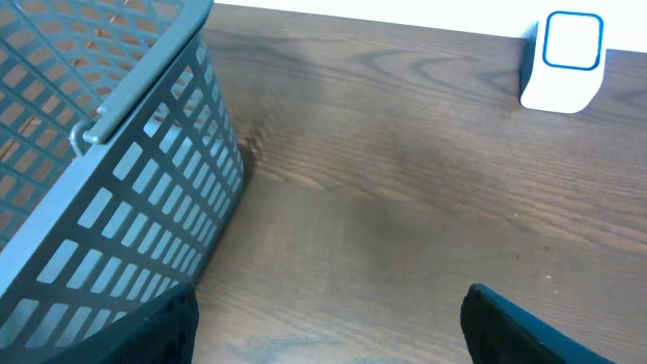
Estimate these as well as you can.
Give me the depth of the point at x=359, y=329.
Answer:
38.6 centimetres
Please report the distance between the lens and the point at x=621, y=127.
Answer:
47.6 centimetres
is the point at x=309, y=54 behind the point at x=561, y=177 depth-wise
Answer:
yes
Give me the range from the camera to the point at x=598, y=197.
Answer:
43.2 centimetres
